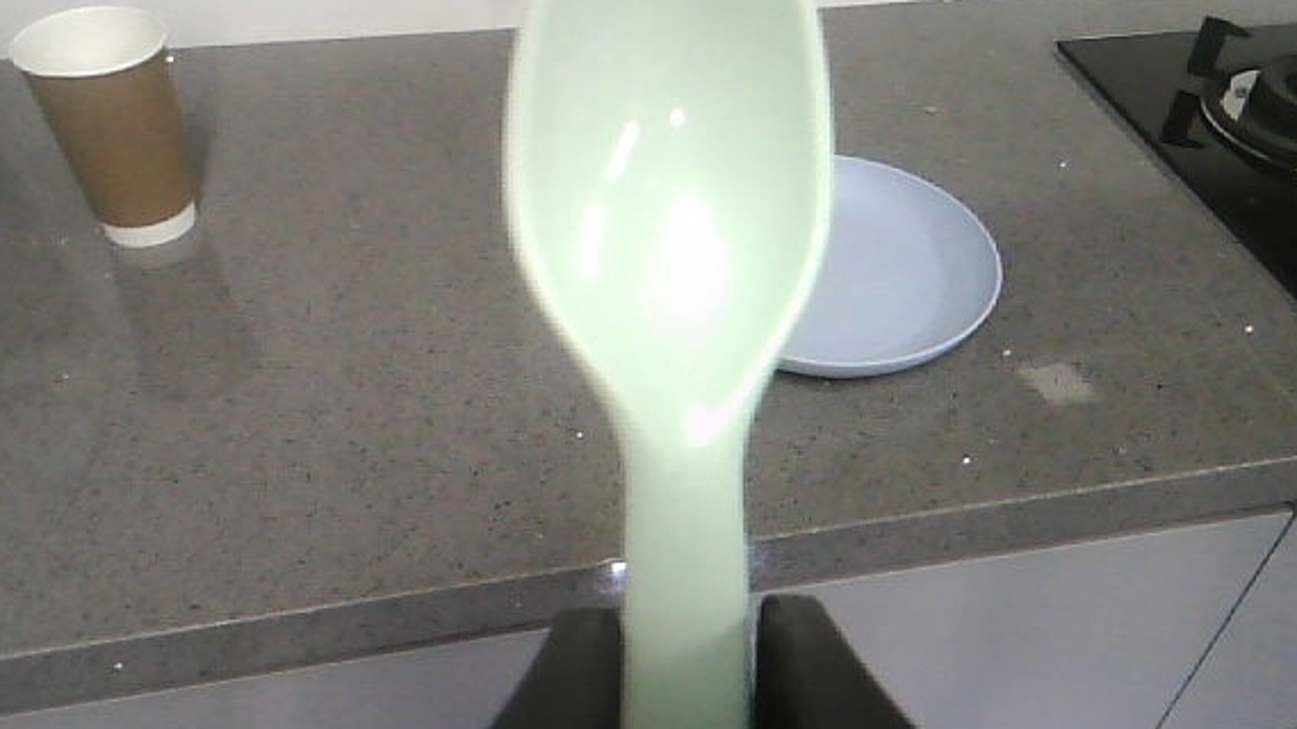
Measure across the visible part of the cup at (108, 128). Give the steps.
True size: about 7.4 cm
Opposite edges: (64, 152), (174, 93)
Apparent size = sqrt((174 - 64)^2 + (152 - 93)^2) = 125 px
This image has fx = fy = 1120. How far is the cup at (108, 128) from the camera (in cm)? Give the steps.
Depth = focal length * true size / apparent size = 1120 * 7.4 / 125 = 66.3 cm
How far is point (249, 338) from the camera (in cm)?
68.4
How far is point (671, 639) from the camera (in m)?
0.111
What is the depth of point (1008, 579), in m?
0.680
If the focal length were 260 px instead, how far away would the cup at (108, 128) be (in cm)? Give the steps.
Depth = focal length * true size / apparent size = 260 * 7.4 / 125 = 15.4 cm
